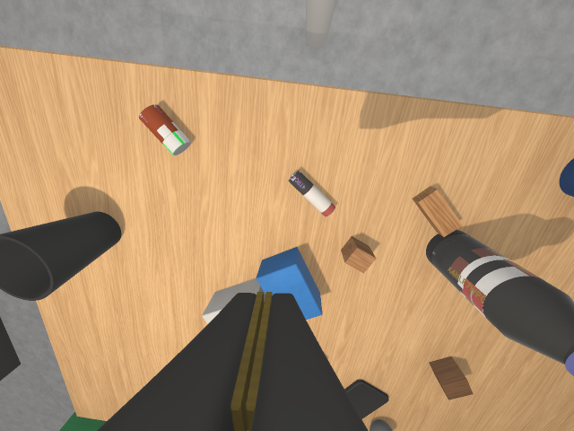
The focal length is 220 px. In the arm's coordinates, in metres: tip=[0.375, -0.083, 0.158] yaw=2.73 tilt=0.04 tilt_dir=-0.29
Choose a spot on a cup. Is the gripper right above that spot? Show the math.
Cup: at (55, 250)
Where the gripper would land: (292, 183)
Error right in the image ≈ -0.242 m
Error up in the image ≈ -0.052 m
Image right, in the arm's axes = (cos(yaw), sin(yaw)) = (cos(2.73), sin(2.73)) = (-0.916, 0.400)
Image up, in the arm's axes = (-sin(yaw), cos(yaw)) = (-0.400, -0.916)
Move = error right * image right + error up * image up = -0.242 * (-0.916, 0.400) + (-0.052) * (-0.400, -0.916) = (0.242, -0.049) m
New position = tip + move = (0.375, -0.083) + (0.242, -0.049) = (0.617, -0.132) m
Distance to move = sqrt(0.242^2 + (-0.049)^2) = 0.247 m
Lined up (within 0.02 m)? 0.247 >= 0.02, so no
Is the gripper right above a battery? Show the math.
Battery: at (311, 193)
Where the gripper would land: (292, 183)
Error right in the image ≈ 0.023 m
Error up in the image ≈ -0.008 m
Image right, in the arm's axes = (cos(yaw), sin(yaw)) = (cos(2.73), sin(2.73)) = (-0.916, 0.400)
Image up, in the arm's axes = (-sin(yaw), cos(yaw)) = (-0.400, -0.916)
Move = error right * image right + error up * image up = 0.023 * (-0.916, 0.400) + (-0.008) * (-0.400, -0.916) = (-0.018, 0.017) m
New position = tip + move = (0.375, -0.083) + (-0.018, 0.017) = (0.357, -0.066) m
Distance to move = sqrt((-0.018)^2 + 0.017^2) = 0.025 m
Lined up (within 0.02 m)? 0.025 >= 0.02, so no
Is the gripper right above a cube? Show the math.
Cube: at (450, 378)
Where the gripper would land: (292, 183)
Error right in the image ≈ 0.239 m
Error up in the image ≈ -0.291 m
Image right, in the arm's axes = (cos(yaw), sin(yaw)) = (cos(2.73), sin(2.73)) = (-0.916, 0.400)
Image up, in the arm's axes = (-sin(yaw), cos(yaw)) = (-0.400, -0.916)
Move = error right * image right + error up * image up = 0.239 * (-0.916, 0.400) + (-0.291) * (-0.400, -0.916) = (-0.103, 0.362) m
New position = tip + move = (0.375, -0.083) + (-0.103, 0.362) = (0.272, 0.279) m
Distance to move = sqrt((-0.103)^2 + 0.362^2) = 0.376 m
Lined up (within 0.02 m)? 0.376 >= 0.02, so no
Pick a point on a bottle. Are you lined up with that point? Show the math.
Bottle: at (508, 295)
Where the gripper would land: (292, 183)
Error right in the image ≈ 0.184 m
Error up in the image ≈ -0.070 m
Image right, in the arm's axes = (cos(yaw), sin(yaw)) = (cos(2.73), sin(2.73)) = (-0.916, 0.400)
Image up, in the arm's axes = (-sin(yaw), cos(yaw)) = (-0.400, -0.916)
Move = error right * image right + error up * image up = 0.184 * (-0.916, 0.400) + (-0.070) * (-0.400, -0.916) = (-0.141, 0.138) m
New position = tip + move = (0.375, -0.083) + (-0.141, 0.138) = (0.234, 0.055) m
Distance to move = sqrt((-0.141)^2 + 0.138^2) = 0.197 m
Lined up (within 0.02 m)? 0.197 >= 0.02, so no
